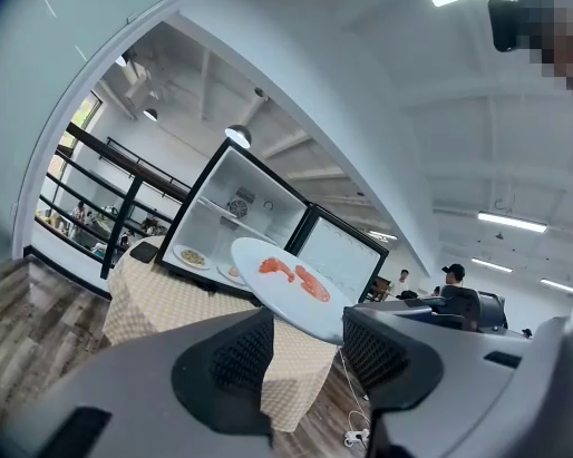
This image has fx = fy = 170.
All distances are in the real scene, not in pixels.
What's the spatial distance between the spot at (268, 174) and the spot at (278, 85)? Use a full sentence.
A string stretched from the spot at (268, 174) to the spot at (278, 85) would measure 125.7 cm.
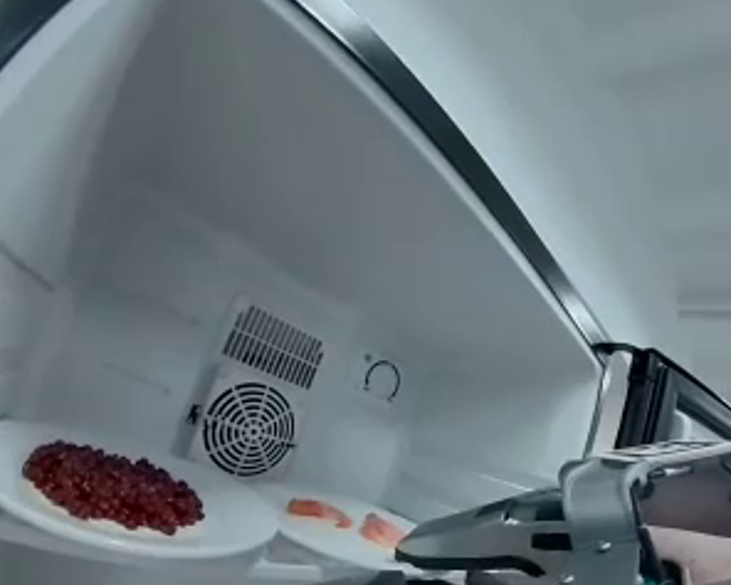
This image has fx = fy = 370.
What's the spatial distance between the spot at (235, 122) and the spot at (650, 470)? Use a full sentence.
A string stretched from the spot at (235, 122) to the spot at (650, 470) would measure 24.2 cm.
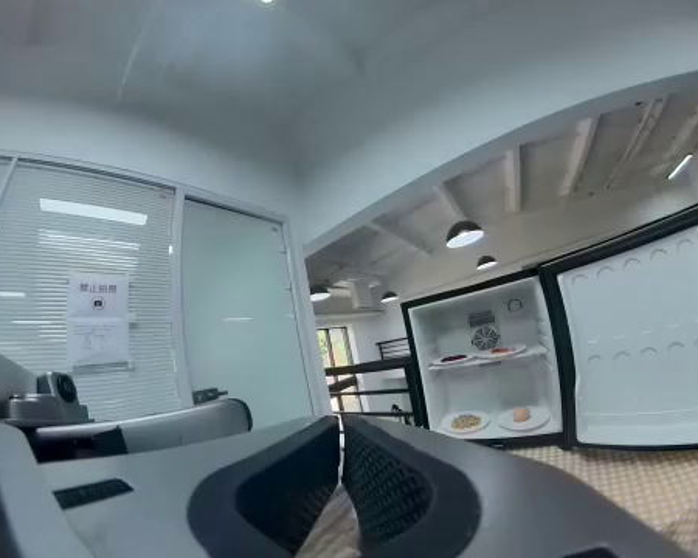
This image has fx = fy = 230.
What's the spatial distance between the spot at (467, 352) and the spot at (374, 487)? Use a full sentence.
A string stretched from the spot at (467, 352) to the spot at (374, 487) would measure 49.0 cm.
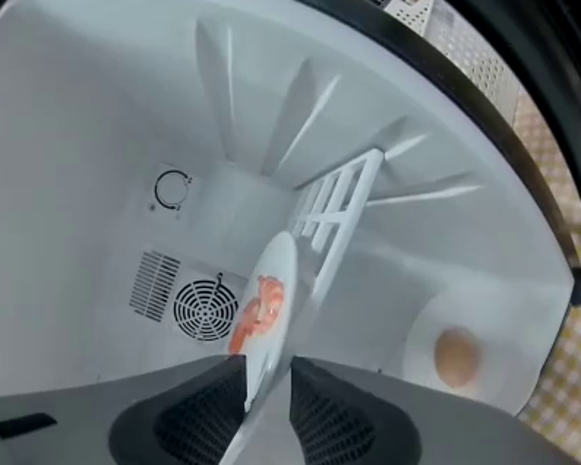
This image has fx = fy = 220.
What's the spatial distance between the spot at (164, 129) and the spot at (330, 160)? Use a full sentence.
A string stretched from the spot at (164, 129) to the spot at (330, 160) would measure 15.9 cm.
